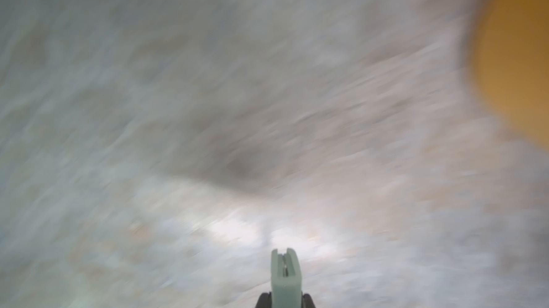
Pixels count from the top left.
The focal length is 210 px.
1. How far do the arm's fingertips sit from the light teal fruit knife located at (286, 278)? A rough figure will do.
3 centimeters
